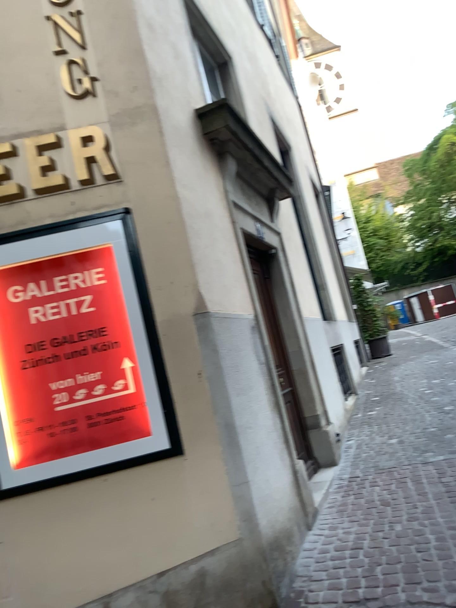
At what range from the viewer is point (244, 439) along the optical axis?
3072 millimetres

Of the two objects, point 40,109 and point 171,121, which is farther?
point 171,121

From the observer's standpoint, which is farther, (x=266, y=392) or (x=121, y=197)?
(x=266, y=392)

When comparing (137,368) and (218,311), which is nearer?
(137,368)

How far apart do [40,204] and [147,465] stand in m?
1.62

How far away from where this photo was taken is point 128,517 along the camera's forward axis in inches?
109

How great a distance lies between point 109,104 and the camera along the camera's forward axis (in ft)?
10.0

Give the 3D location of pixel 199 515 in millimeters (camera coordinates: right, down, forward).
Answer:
(-161, 1168, 2775)

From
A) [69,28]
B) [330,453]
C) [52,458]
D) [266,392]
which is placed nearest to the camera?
[52,458]

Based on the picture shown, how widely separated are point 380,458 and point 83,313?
10.9 feet

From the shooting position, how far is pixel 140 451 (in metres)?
2.77

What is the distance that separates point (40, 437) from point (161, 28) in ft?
9.49

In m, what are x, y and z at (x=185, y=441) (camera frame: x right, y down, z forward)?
(-0.24, 0.78, 2.82)

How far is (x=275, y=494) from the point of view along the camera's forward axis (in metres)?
3.22

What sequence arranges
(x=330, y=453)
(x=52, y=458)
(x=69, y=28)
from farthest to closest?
(x=330, y=453) > (x=69, y=28) > (x=52, y=458)

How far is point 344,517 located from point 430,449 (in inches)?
57.6

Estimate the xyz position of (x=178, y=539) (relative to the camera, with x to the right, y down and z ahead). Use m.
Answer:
(-0.28, 1.29, 2.75)

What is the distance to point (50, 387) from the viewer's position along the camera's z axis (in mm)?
2918

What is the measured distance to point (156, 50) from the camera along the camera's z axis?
3.40 metres

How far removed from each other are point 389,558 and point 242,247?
8.26 ft

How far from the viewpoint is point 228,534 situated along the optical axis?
2.77m

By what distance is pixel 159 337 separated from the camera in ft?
9.50

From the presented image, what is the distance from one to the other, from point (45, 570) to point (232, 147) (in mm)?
3270
